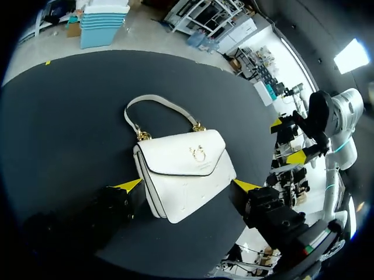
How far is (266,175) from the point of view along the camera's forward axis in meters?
0.562

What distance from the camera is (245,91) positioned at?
0.832 metres

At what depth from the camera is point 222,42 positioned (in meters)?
3.525

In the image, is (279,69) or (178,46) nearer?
(178,46)

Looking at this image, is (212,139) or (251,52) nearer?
(212,139)

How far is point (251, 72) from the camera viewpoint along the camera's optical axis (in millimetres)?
4188

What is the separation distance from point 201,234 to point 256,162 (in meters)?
0.433

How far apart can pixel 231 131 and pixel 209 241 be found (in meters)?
0.379

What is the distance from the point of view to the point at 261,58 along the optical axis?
3894mm

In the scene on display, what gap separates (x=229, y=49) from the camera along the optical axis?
13.327 feet

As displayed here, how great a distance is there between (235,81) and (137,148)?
2.750 ft

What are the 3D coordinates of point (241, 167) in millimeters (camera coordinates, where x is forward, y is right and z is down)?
(413, 197, 104)

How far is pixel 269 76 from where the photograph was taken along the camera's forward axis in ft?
12.483

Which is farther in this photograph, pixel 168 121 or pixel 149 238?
pixel 168 121

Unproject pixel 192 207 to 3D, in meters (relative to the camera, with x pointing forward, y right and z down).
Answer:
(0.178, 0.009, 0.112)

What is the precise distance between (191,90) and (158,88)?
127 millimetres

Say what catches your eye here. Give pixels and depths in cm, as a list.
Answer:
- bag (185, 171): 19.4 cm

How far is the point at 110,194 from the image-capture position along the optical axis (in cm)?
6.4
